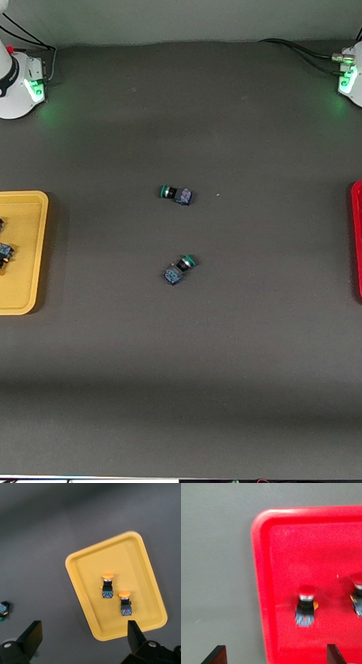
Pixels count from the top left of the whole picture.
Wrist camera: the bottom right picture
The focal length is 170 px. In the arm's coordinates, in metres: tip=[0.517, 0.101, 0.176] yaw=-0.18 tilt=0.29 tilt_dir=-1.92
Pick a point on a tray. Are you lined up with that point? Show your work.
Tray: at (277, 571)
Spot straight below the gripper: (287, 588)
Offset right in the picture ≈ -0.016 m
Offset up in the picture ≈ 0.035 m
Picture right, in the arm's axes = (cos(yaw), sin(yaw)) = (cos(-0.18), sin(-0.18)) = (0.984, -0.179)
Picture up, in the arm's axes = (-sin(yaw), cos(yaw)) = (0.179, 0.984)
Move = offset right × picture right + offset up × picture up = -0.016 × (0.984, -0.179) + 0.035 × (0.179, 0.984) = (-0.009, 0.037) m
New position = tip + move = (0.517, 0.101) + (-0.009, 0.037) = (0.508, 0.138) m
Distance to move = √((-0.009)² + 0.037²) = 0.038 m
Lined up (within 0.02 m)? 0.038 ≥ 0.02, so no
